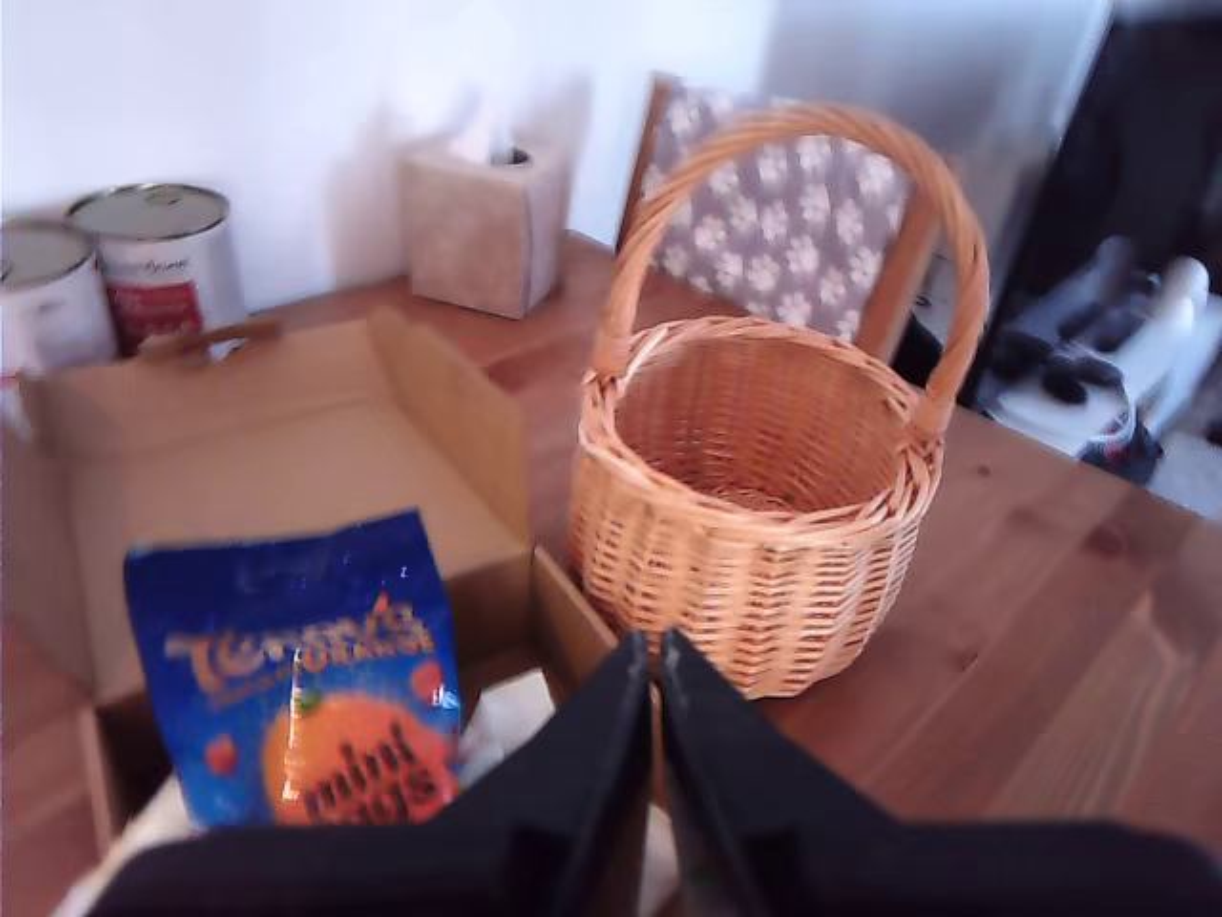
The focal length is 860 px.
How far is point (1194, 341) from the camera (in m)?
1.642
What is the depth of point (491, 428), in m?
0.450
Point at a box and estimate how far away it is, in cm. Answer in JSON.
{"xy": [482, 224], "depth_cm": 72.5}
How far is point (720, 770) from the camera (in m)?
0.089
